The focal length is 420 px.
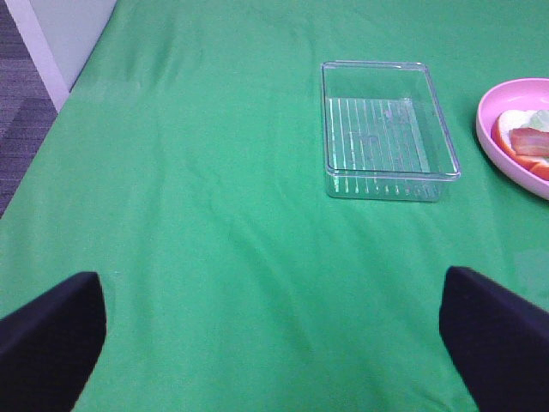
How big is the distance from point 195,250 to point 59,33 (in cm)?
34.1

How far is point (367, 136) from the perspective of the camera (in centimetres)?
52.3

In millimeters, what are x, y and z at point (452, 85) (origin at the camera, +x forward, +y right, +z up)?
(591, 249, 141)

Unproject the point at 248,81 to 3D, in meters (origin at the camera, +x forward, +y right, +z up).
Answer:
(0.588, -0.034, 0.147)

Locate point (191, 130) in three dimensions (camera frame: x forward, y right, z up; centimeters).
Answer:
(52.2, -10.0, 6.9)

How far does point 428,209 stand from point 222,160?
234 millimetres

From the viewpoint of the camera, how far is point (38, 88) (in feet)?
5.688

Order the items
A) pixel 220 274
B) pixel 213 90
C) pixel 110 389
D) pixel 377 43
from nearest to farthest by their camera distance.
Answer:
pixel 110 389, pixel 220 274, pixel 213 90, pixel 377 43

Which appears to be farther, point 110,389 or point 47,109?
point 47,109

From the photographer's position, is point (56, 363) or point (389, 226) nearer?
point (56, 363)

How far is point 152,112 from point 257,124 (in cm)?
13.6

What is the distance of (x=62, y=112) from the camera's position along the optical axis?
1.767 feet

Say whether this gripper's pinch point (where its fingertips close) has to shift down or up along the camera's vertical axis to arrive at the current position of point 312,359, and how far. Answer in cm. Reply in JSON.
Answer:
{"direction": "down", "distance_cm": 11.0}

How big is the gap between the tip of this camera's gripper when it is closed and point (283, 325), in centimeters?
26.3

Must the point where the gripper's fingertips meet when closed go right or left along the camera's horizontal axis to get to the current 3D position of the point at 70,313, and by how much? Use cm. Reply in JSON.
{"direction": "left", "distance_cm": 4.8}

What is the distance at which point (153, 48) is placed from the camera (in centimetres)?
63.3

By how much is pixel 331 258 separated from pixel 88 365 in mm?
319

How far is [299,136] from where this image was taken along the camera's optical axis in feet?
1.702

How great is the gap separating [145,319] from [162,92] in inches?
12.45

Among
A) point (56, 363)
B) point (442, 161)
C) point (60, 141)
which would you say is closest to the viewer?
point (56, 363)

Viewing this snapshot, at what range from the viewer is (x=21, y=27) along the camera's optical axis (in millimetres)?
491

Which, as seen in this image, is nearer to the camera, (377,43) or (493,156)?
(493,156)

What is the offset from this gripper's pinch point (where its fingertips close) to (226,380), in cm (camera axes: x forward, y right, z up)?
(21.9, -3.7, -12.2)

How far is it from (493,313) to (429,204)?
0.380 meters

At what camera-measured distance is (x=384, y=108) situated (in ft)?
1.830

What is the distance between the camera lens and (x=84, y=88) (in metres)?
0.570

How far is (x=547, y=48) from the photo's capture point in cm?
65.7
